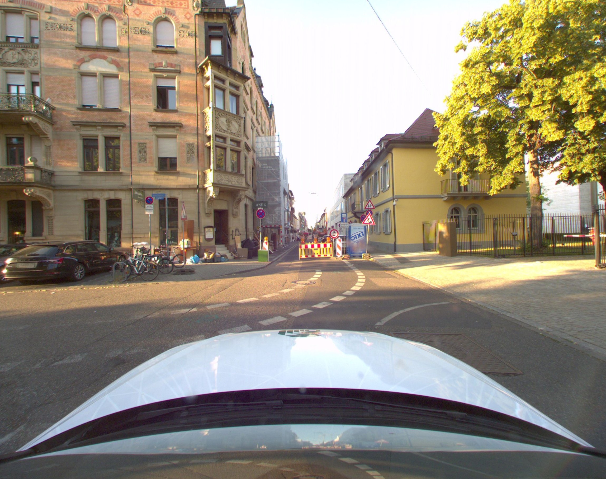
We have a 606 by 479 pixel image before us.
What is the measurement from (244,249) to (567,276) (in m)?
14.9

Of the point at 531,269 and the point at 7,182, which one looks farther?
the point at 7,182

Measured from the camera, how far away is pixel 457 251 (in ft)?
57.0

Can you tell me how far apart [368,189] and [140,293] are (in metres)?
24.6

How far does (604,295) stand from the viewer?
5795 millimetres

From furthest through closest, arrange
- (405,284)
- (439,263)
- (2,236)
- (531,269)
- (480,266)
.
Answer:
(2,236), (439,263), (480,266), (531,269), (405,284)

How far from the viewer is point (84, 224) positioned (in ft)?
48.8

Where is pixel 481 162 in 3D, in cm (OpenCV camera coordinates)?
(990, -422, 1445)

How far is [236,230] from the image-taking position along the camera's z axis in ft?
56.9

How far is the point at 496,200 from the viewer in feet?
65.4

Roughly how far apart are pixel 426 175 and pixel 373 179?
6.27 meters

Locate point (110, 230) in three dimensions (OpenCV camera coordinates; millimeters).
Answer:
(-12344, -556, 16052)

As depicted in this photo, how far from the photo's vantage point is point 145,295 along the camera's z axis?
6.83 metres

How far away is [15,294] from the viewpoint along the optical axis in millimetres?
7526

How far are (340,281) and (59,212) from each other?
16819 millimetres

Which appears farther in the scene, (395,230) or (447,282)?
(395,230)

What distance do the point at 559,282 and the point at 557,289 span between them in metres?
0.96

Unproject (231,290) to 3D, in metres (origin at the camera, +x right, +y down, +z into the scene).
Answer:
(-2.00, 1.41, 7.15)

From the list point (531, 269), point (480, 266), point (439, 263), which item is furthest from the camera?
point (439, 263)

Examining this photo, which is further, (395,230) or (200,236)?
(395,230)

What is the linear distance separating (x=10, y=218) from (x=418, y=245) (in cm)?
2594

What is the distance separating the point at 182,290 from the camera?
7.36 metres

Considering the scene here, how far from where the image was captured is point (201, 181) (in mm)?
15498
